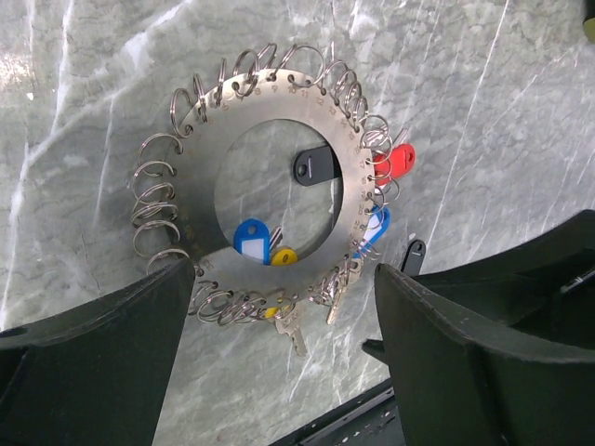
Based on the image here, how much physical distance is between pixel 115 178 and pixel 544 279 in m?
0.202

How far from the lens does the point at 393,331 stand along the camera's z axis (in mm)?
121

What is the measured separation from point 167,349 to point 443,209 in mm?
267

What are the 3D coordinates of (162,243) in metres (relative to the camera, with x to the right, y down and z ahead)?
(-0.070, 0.010, 0.189)

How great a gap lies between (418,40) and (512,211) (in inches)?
9.01

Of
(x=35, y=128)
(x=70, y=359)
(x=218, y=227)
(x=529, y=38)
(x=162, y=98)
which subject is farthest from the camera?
(x=529, y=38)

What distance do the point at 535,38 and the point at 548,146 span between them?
0.121 meters

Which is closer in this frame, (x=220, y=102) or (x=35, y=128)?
(x=35, y=128)

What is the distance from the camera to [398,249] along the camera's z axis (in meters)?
0.296

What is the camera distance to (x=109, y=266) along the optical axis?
17.7 centimetres

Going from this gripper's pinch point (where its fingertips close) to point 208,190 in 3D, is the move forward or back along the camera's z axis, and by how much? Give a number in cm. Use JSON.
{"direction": "forward", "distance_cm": 4.7}

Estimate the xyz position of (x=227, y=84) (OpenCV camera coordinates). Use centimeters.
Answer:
(-3.6, -7.3, 18.8)

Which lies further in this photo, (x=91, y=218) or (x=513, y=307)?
(x=513, y=307)

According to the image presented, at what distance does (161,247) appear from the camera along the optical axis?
189 millimetres

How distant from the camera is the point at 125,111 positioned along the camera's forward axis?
0.166 metres

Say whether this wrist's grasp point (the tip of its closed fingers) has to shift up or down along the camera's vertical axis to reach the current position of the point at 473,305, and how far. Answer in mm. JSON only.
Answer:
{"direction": "down", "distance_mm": 26}

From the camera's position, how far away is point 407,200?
289 millimetres

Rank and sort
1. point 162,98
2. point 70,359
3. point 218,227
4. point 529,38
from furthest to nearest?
point 529,38 > point 218,227 > point 162,98 > point 70,359

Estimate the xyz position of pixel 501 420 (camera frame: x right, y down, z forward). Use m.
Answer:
(0.035, 0.033, 0.061)

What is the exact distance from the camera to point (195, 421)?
226 mm

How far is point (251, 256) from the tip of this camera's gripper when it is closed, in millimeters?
71

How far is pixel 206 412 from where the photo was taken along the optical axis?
0.230 m

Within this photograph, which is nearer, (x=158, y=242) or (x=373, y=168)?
(x=158, y=242)

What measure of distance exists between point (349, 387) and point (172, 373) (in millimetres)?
157

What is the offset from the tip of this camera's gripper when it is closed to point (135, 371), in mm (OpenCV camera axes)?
(-38, 23, -50)

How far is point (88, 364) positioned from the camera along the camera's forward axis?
7.8 cm

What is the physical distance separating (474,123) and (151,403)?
319 millimetres
